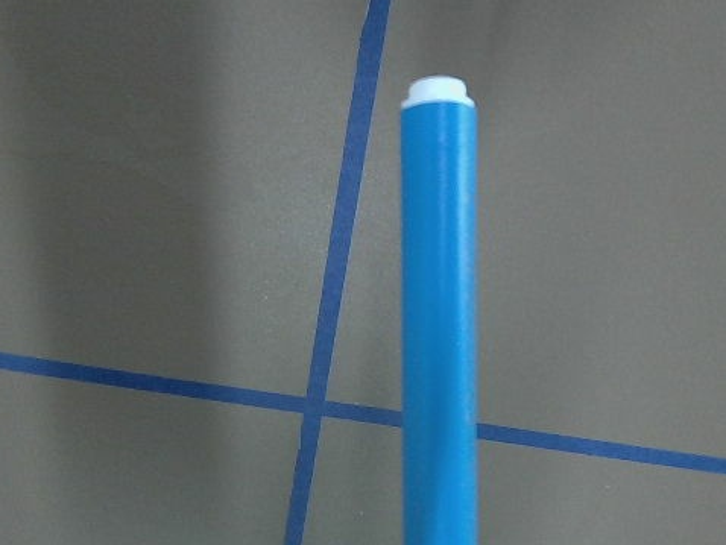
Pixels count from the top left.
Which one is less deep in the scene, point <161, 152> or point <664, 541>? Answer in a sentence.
Measured from the camera, the closer of point <161, 152> and point <664, 541> is point <161, 152>.
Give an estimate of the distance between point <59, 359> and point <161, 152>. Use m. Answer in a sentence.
A string stretched from point <59, 359> to point <161, 152> would measure 0.126 m.
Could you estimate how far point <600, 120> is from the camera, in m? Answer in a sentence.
Looking through the camera, point <600, 120> is about 0.306 m away.
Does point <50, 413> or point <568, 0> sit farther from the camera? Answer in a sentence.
Checking point <50, 413> against point <568, 0>, the farther from the camera turns out to be point <50, 413>.
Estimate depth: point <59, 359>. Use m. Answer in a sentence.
Measured from the camera, point <59, 359> is 0.363 m away.
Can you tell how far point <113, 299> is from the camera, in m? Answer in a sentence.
The estimated depth of point <113, 299> from the camera is 0.349 m.
